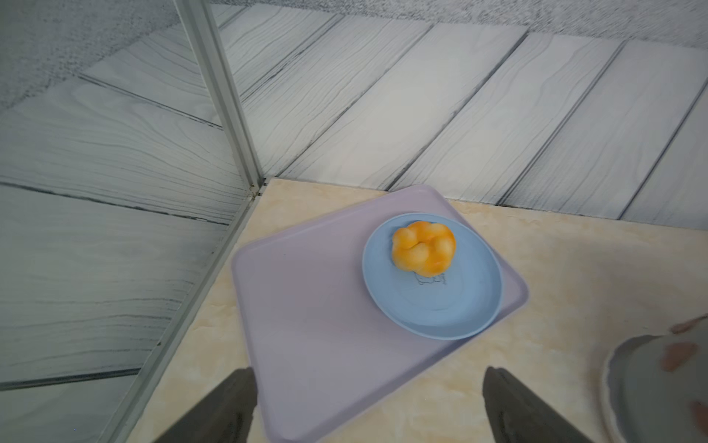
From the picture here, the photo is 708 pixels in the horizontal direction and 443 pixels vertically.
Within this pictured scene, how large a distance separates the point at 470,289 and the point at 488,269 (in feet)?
0.137

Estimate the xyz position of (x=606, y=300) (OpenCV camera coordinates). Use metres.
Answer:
(0.350, 0.091, 0.351)

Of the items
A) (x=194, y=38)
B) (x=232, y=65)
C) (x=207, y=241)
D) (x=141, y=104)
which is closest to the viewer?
(x=141, y=104)

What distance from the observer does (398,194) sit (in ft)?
1.540

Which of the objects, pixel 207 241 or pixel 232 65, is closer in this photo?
pixel 232 65

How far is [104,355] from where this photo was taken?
0.269 m

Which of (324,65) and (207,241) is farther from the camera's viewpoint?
(207,241)

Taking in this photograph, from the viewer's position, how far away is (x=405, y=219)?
16.35 inches

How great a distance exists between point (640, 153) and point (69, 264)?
0.777 meters

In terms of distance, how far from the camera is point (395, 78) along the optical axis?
0.363m

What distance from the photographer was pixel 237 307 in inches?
12.52

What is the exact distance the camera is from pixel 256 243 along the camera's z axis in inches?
15.37

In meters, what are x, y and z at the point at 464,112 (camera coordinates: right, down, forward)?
(0.162, -0.173, 0.385)

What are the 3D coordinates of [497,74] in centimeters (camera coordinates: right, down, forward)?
(19.7, -21.0, 35.4)

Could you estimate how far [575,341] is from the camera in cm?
31.3

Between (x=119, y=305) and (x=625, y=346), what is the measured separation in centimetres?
61.3

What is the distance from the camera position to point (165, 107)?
31.9 cm

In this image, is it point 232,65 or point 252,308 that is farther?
point 232,65

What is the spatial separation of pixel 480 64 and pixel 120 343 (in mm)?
563

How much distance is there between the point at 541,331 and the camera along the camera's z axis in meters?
0.319

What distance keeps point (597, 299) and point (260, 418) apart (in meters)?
0.458

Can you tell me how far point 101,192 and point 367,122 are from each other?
0.345 m

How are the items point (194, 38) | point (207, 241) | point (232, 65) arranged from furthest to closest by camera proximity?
1. point (207, 241)
2. point (232, 65)
3. point (194, 38)
